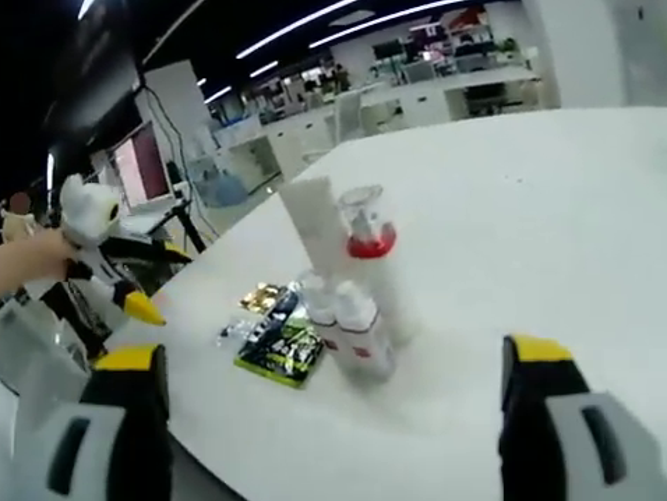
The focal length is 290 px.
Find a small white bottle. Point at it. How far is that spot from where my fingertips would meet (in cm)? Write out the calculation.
Where the fingertips would meet: pixel (358, 333), depth ≈ 12.8 cm
Small white bottle: pixel (362, 330), depth ≈ 21.7 cm
Forward = object depth − fingertip depth = 21.7 − 12.8 = 8.9 cm
Right of the fingertips ≈ 1.1 cm
Down from the fingertips ≈ 3.6 cm
Distance = √(forward² + right² + down²) = √(8.9² + 1.1² + 3.6²) = 9.7 cm
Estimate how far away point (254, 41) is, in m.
4.33
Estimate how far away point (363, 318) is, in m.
0.22
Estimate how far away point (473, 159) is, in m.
0.64
